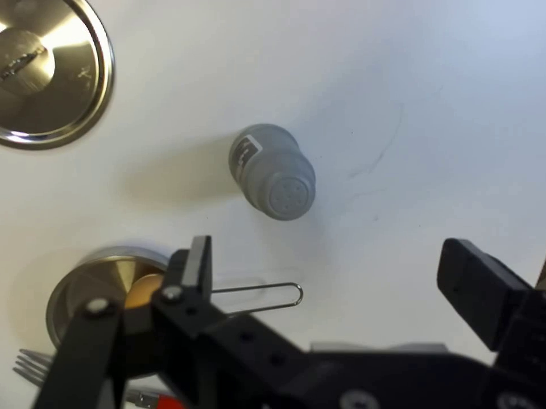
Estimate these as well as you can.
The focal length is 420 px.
Input: Is the surface at (401, 55) less than 0.15 m out from the lens?
Output: no
Input: Estimate the distance from the camera to the surface at (464, 303).
Output: around 0.149 m
Input: Say which is more distant from the camera: the surface at (386, 222) or the shaker at (272, 170).
Output: the surface at (386, 222)
Input: Work out how far the surface at (276, 25) is from the shaker at (272, 170).
Output: around 0.098 m
Input: Say which is nearer to the lens: the surface at (242, 211) or the surface at (422, 367).
Output: the surface at (422, 367)
Input: How far back from the lens is the surface at (276, 25)?
Output: around 0.239 m
Input: How far from the camera would you say the surface at (389, 101) is?
Output: around 0.266 m
